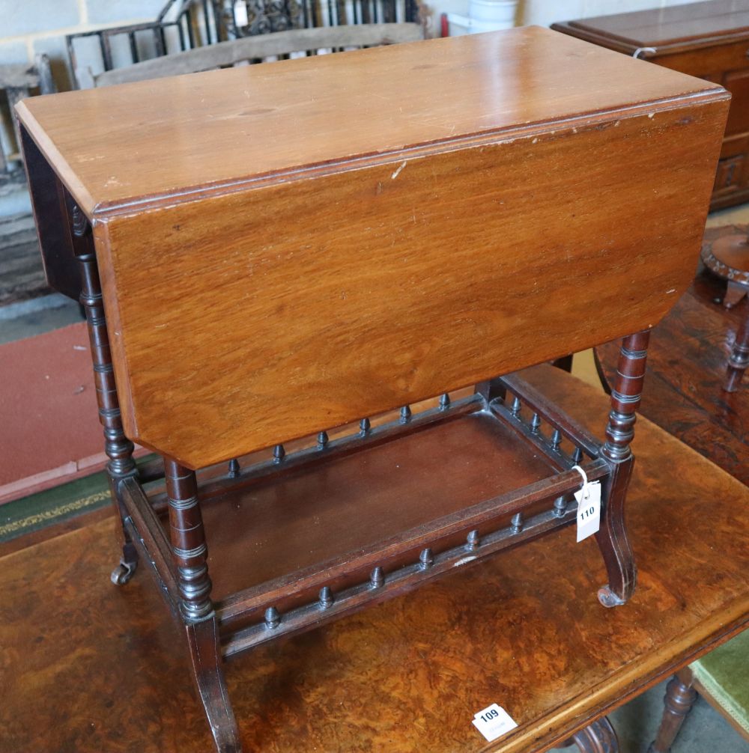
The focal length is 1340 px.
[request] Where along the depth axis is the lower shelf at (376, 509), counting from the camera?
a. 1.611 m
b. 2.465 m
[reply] a
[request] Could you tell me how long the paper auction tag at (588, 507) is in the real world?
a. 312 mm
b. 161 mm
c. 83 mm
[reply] c
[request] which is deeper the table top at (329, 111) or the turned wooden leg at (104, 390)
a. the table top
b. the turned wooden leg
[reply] b
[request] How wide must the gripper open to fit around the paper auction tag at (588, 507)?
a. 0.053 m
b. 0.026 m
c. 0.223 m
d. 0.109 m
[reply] b
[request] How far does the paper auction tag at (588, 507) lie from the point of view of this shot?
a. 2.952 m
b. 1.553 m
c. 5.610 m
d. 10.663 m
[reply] b
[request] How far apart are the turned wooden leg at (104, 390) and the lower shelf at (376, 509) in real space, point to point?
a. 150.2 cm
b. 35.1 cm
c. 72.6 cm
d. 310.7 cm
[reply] b
